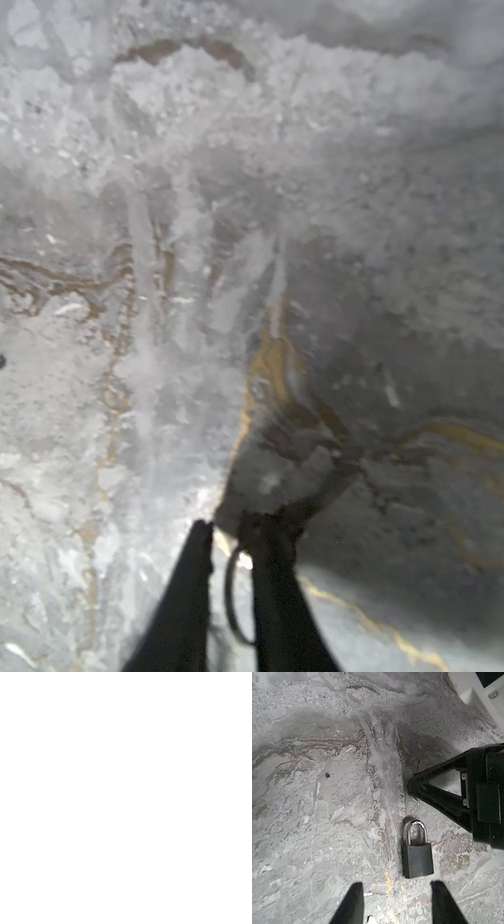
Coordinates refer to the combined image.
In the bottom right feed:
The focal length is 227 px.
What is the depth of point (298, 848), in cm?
17.8
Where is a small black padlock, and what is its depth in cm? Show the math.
Location: (416, 853)
Edges: (400, 848), (431, 845)
Size in the image = sqrt((431 - 400)**2 + (848 - 845)**2) = 31 px
True size ~ 3.2 cm
Depth = focal length * true size / size in the image = 227 * 3.2 / 31 = 23.4 cm
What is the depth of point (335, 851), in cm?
19.2
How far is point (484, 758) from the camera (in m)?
0.174
